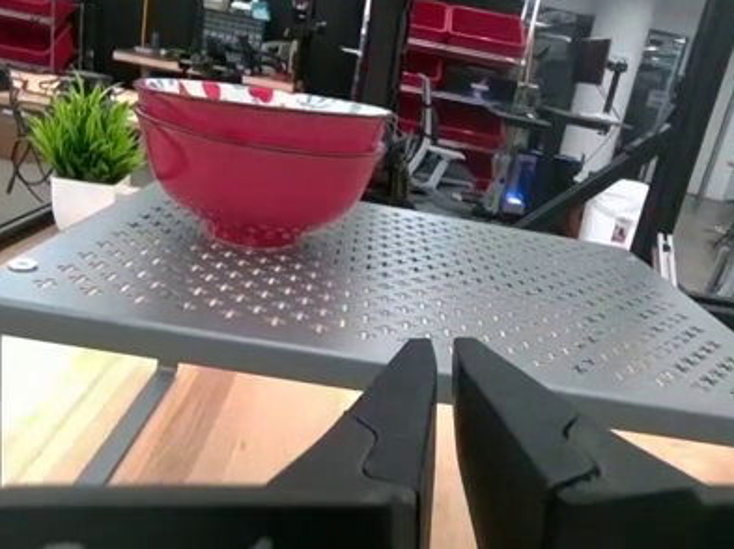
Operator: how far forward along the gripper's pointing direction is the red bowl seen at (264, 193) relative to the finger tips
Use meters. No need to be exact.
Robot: 0.15 meters.
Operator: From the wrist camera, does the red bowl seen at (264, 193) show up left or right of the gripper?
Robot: Left.
